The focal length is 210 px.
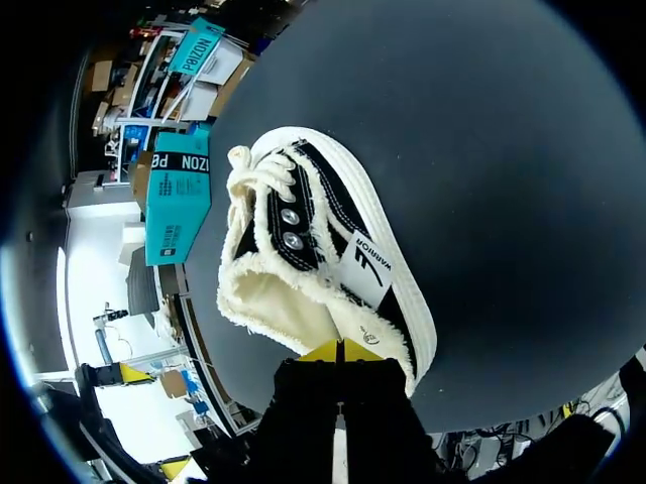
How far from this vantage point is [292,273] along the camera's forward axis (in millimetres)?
96

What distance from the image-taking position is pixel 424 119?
131 mm

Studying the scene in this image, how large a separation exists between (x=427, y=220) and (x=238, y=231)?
0.134 meters

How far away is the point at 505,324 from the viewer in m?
0.108

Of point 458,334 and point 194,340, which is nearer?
point 458,334

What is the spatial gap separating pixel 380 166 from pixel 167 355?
143.4 centimetres

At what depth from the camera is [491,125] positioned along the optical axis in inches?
3.93

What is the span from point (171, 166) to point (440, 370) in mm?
556

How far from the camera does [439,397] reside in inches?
5.42

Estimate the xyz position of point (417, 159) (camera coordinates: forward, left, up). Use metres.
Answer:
(0.140, -0.061, 0.073)

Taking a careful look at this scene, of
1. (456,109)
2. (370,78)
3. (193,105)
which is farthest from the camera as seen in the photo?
(193,105)

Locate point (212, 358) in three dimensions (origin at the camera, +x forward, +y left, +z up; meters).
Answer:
(0.502, 0.372, -0.303)

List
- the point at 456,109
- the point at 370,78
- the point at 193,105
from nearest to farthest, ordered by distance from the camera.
the point at 456,109
the point at 370,78
the point at 193,105

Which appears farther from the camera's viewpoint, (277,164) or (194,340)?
(194,340)

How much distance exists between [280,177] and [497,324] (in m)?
0.179

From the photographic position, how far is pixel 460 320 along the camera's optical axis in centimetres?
13.0

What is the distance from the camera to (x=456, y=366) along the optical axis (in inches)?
5.13

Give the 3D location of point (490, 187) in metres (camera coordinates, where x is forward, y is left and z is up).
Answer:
(0.110, -0.103, 0.047)

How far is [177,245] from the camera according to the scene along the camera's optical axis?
461mm

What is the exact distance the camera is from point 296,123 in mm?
216

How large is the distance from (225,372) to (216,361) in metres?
0.060

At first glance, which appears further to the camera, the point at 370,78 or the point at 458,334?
the point at 370,78

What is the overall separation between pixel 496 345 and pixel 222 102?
5.760 ft
